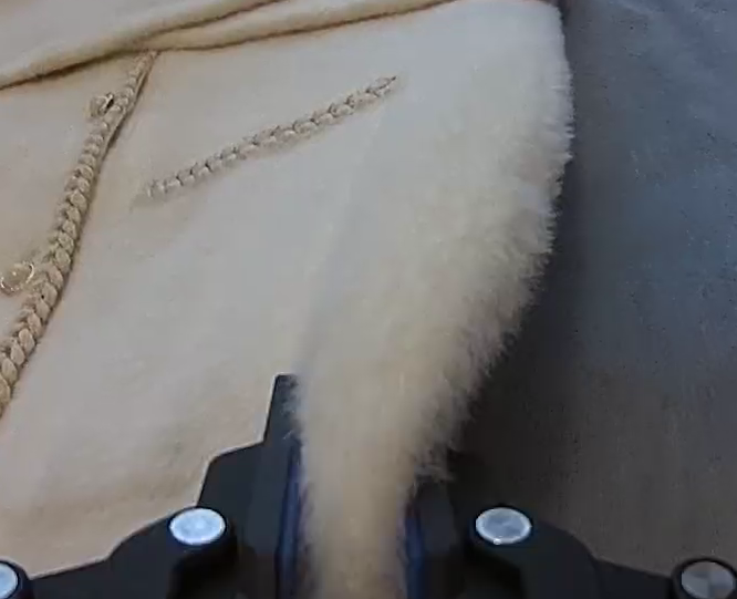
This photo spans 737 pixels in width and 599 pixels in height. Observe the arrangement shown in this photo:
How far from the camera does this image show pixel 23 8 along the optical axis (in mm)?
444

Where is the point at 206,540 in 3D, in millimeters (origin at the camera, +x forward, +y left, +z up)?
(78, 19, -30)

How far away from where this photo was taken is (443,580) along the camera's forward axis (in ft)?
0.254

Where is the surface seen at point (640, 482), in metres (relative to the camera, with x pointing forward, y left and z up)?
(0.217, -0.094, -0.065)

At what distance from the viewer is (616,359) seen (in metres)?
0.240

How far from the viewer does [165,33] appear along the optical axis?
379 mm

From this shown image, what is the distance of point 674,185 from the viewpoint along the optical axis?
0.282m

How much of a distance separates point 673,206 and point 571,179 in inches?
1.98

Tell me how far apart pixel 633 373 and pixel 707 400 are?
0.098ft

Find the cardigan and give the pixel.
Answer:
(167,165)

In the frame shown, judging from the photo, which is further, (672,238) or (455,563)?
(672,238)

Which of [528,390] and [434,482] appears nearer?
[434,482]

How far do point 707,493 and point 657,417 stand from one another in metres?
0.034

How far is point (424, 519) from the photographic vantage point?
0.085 metres

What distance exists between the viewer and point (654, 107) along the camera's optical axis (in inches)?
12.23

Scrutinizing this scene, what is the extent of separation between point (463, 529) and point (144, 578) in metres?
0.039

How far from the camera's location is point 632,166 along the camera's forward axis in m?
0.295

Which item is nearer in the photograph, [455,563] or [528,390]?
[455,563]
